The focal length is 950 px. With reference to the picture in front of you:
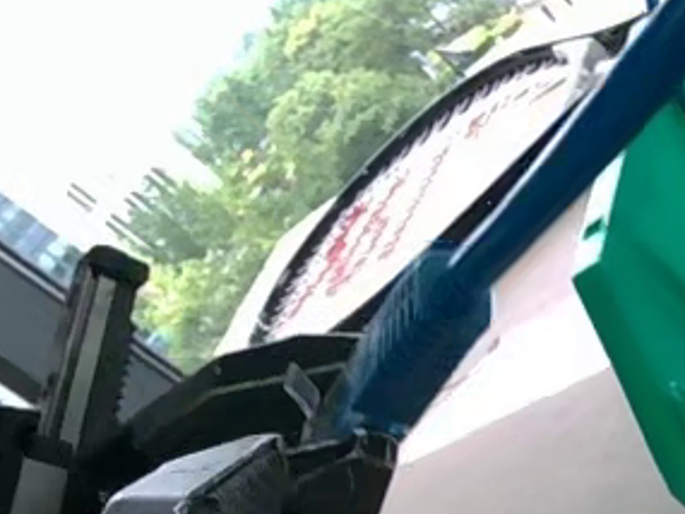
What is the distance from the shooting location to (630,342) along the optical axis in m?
0.23

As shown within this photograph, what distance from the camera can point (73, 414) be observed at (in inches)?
7.35

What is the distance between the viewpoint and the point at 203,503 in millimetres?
81

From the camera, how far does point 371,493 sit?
0.15m

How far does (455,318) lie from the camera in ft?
0.42

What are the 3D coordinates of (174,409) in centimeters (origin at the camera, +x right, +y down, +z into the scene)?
(-3.5, 3.2, 20.4)

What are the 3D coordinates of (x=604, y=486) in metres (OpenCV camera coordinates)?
(0.085, 0.075, 0.297)

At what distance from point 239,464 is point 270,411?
0.370ft

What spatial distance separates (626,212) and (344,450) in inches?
5.15

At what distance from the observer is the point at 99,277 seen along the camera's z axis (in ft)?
0.66

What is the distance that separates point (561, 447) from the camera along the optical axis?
334mm

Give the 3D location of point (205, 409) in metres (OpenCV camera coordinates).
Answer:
(-0.028, 0.032, 0.203)

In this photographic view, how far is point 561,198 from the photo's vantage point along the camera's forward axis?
11.1 centimetres

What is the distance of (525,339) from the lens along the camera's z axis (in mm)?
414
